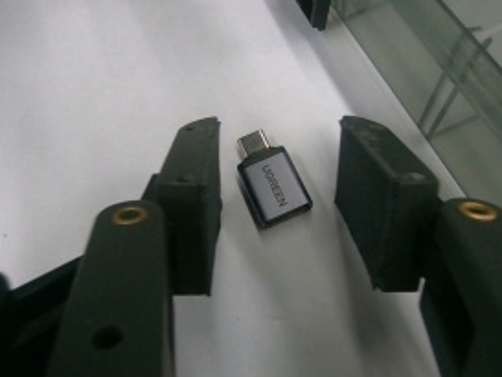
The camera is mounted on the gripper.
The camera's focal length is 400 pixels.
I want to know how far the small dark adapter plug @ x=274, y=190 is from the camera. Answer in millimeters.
Its depth is about 103 millimeters.
